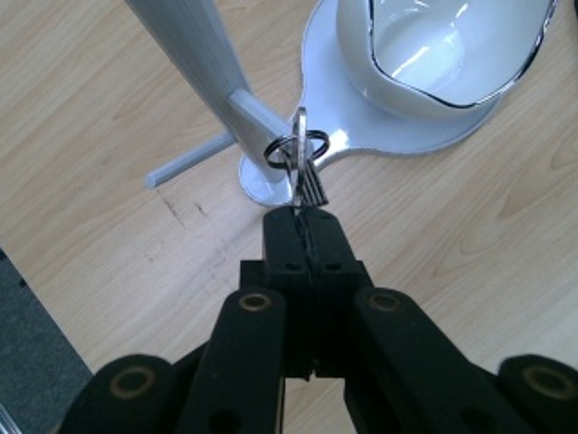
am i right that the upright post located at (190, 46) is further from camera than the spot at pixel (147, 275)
No.
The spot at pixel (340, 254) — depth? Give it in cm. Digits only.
9.0
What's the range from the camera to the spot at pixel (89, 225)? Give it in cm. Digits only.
34.2
